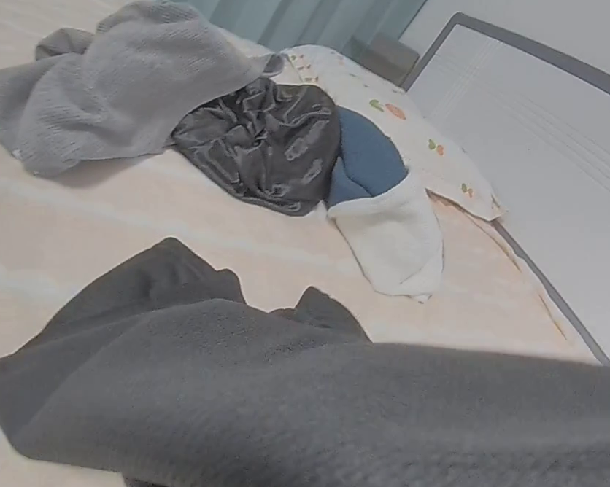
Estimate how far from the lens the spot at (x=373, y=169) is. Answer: Around 37.7 centimeters.
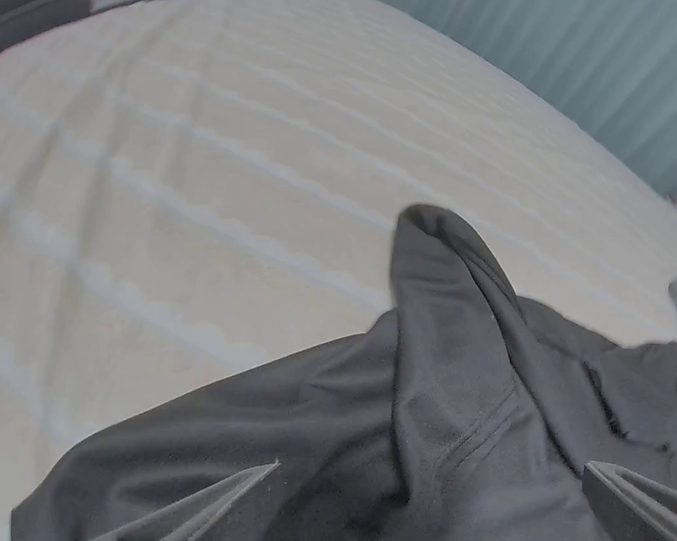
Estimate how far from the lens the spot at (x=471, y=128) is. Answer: Around 46.8 centimeters.
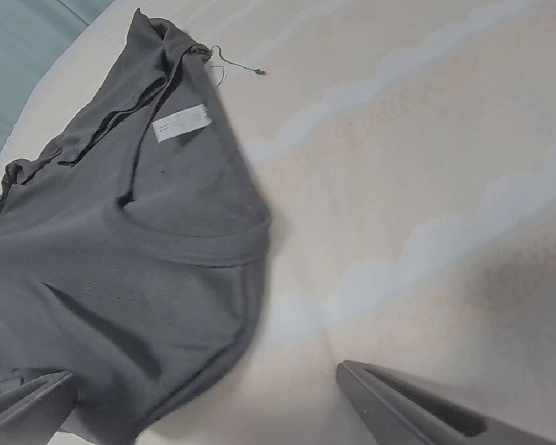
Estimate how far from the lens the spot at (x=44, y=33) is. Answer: Around 101.7 centimeters.
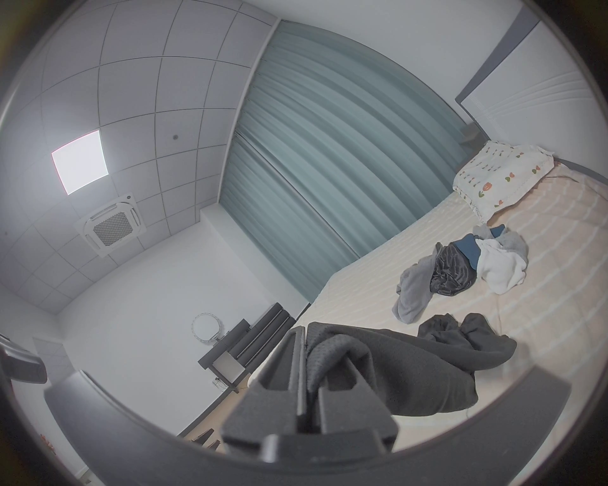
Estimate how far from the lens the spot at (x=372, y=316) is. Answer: Around 68.0 centimeters.
